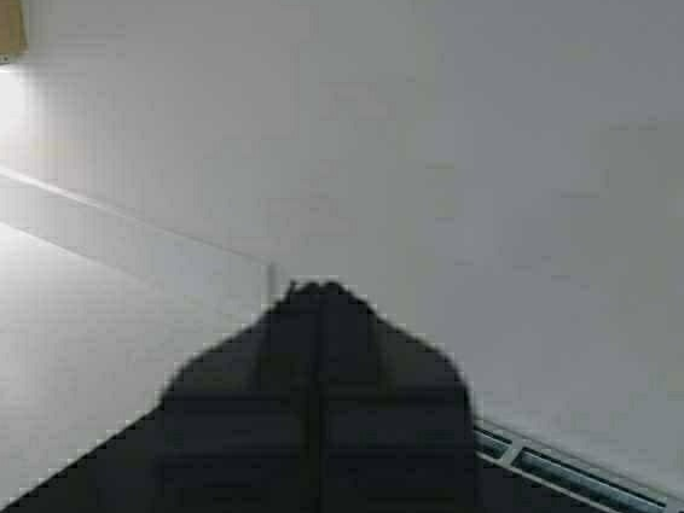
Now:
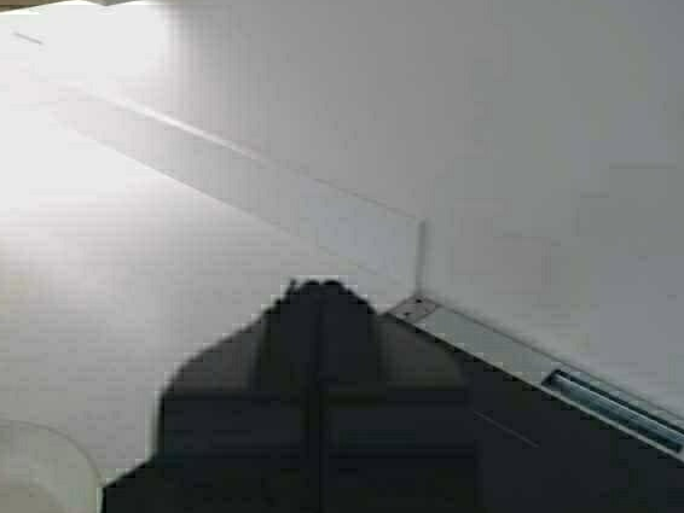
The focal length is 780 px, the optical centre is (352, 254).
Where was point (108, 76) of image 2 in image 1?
out of view
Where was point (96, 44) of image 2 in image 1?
out of view
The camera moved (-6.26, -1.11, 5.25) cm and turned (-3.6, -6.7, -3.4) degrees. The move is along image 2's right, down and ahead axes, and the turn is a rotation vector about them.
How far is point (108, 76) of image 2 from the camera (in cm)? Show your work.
Same point in image 1: out of view, so can't triangulate
Depth ≈ 125.2 cm
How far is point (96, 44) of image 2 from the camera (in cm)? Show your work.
Same point in image 1: out of view, so can't triangulate
Depth ≈ 124.6 cm
